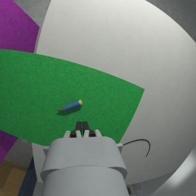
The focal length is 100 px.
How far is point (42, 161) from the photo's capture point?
16.54 inches

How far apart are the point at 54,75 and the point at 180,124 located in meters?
0.797

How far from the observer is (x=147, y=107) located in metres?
0.436

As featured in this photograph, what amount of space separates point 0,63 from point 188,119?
114.1cm

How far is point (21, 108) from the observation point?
1.080 feet

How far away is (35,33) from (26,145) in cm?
153.7

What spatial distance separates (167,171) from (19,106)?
1.393 m

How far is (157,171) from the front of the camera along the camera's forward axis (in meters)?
0.685

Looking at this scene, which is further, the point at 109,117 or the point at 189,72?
the point at 189,72

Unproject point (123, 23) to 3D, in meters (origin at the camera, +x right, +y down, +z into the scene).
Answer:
(0.108, -0.280, 0.318)

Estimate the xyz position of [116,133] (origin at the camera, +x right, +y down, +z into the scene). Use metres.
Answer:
(0.087, 0.156, 0.441)

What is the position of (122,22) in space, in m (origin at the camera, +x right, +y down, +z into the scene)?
(0.105, -0.284, 0.316)

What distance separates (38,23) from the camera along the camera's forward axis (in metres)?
0.807

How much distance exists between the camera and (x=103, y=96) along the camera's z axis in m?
0.380

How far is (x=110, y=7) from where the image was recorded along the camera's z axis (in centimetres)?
29.1

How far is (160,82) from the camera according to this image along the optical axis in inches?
16.35

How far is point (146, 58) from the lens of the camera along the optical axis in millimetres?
372

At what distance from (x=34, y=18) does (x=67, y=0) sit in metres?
0.961

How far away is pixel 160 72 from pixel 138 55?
0.139m
